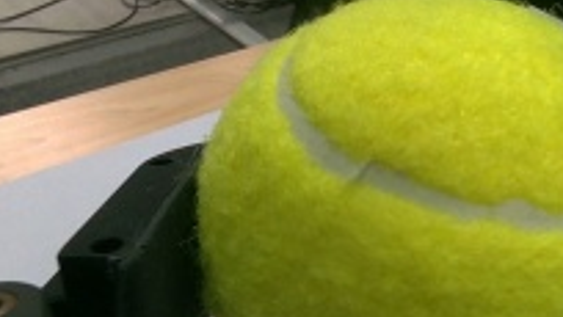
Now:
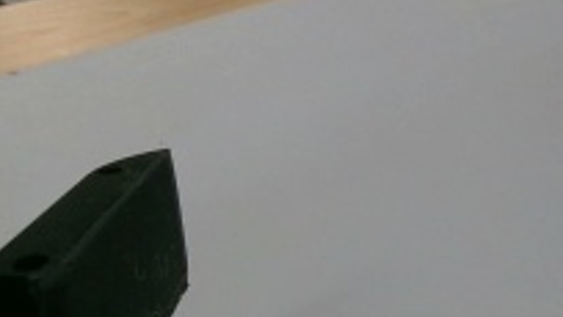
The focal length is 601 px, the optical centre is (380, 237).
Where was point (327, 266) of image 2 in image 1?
out of view
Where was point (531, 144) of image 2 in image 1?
hidden
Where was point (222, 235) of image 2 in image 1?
out of view
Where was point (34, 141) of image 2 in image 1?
out of view
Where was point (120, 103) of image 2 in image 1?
[21, 239]
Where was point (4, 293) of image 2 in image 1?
on the gripper
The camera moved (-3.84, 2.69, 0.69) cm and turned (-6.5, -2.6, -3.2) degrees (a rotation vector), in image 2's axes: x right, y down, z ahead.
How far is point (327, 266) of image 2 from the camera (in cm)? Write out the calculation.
Match in image 1: out of view, so can't triangulate
Depth ~ 27.9 cm
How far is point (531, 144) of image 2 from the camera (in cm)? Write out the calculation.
Match in image 1: hidden, so can't triangulate
Depth ~ 35.7 cm
